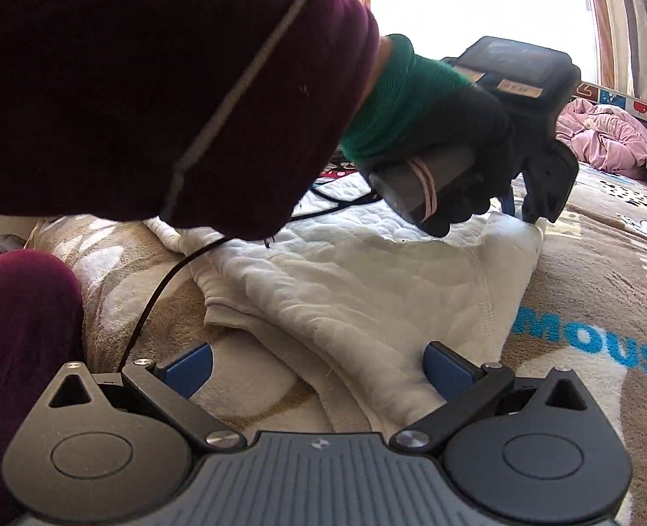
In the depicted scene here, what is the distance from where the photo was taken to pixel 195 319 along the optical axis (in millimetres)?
182

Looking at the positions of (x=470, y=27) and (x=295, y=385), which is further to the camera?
(x=470, y=27)

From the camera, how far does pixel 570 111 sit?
108.6 centimetres

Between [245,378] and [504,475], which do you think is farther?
[245,378]

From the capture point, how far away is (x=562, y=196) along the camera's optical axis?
8.10 inches

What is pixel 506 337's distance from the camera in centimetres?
14.5

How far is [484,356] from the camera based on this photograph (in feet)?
0.43

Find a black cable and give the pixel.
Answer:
[153, 298]

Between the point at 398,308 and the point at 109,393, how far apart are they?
0.13 meters

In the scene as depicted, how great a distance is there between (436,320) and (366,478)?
11.8cm

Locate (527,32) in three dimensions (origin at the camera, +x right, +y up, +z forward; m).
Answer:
(1.141, 1.287, 1.175)

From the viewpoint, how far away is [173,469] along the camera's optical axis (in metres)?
0.04

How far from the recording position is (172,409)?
62mm

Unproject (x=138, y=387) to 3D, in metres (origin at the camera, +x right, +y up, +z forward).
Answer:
(-0.047, -0.031, 0.068)

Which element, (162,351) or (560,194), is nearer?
(162,351)

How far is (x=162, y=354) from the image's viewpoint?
158mm

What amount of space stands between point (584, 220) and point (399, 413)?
1.332 feet

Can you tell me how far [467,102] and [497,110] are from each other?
0.03 meters
